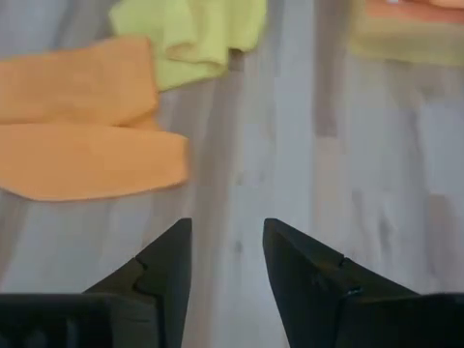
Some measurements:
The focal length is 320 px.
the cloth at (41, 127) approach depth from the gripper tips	27 cm.
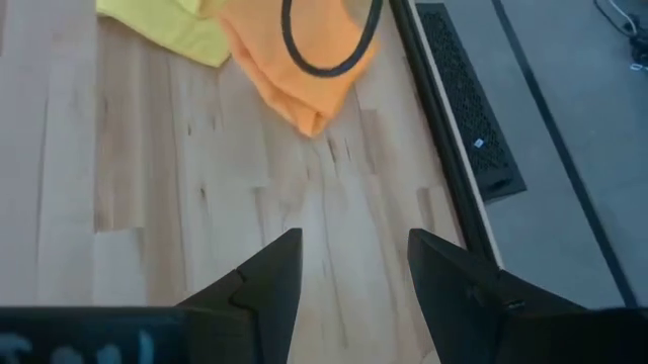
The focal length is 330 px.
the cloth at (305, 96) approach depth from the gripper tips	30 cm.
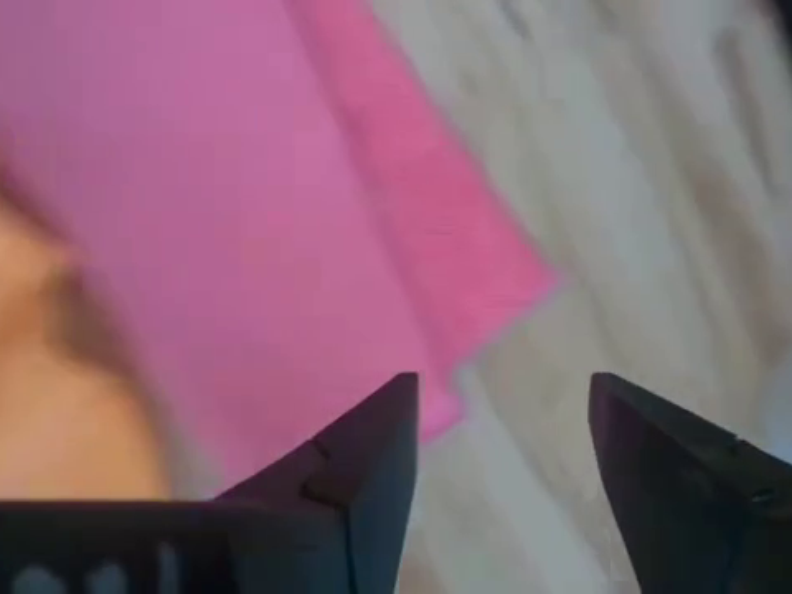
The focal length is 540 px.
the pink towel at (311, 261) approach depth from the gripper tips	15 cm.
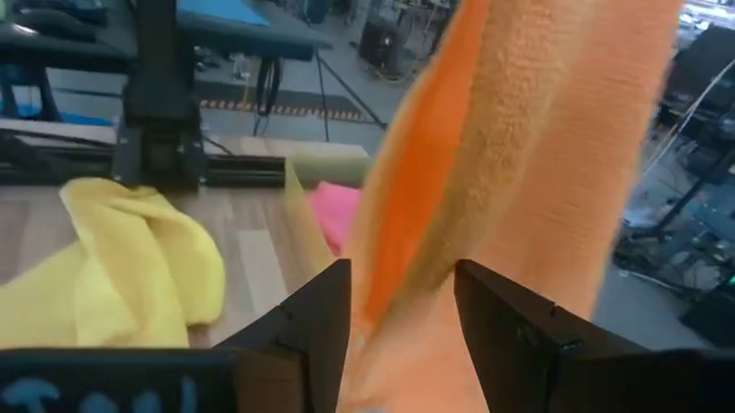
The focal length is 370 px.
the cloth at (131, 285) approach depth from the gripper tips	23 cm.
